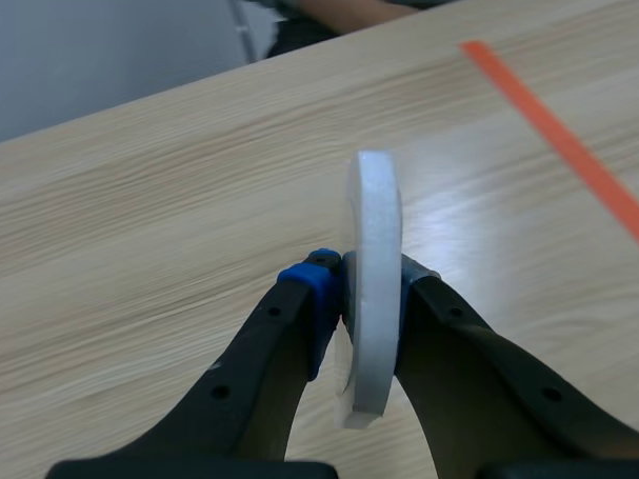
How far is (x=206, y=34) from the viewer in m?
0.884

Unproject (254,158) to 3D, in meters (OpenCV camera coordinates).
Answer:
(-0.052, -0.065, 0.333)

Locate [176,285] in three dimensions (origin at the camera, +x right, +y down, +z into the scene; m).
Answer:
(-0.097, 0.031, 0.278)

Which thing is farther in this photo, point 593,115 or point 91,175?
point 91,175

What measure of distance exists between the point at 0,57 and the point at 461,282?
3.042ft

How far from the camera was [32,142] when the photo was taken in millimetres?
381

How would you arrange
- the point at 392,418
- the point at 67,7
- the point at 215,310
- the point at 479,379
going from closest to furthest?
the point at 479,379 → the point at 392,418 → the point at 215,310 → the point at 67,7

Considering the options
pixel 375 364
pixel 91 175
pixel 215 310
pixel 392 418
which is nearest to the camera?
pixel 375 364

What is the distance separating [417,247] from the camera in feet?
0.892

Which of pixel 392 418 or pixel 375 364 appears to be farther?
pixel 392 418

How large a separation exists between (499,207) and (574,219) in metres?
0.047

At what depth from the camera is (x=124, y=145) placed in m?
0.361

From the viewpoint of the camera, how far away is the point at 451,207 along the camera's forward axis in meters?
0.286

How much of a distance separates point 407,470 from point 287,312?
142mm

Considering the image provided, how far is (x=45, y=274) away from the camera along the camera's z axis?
0.297 metres

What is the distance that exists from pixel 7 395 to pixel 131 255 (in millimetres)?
112

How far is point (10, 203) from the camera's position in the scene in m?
0.342

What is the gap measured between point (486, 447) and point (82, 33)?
967 mm

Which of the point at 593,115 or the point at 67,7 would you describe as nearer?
the point at 593,115

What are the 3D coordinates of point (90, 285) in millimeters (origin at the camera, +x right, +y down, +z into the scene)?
(-161, 33, 287)

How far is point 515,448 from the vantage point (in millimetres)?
81

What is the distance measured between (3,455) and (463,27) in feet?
1.575

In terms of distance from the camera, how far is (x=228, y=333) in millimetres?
255
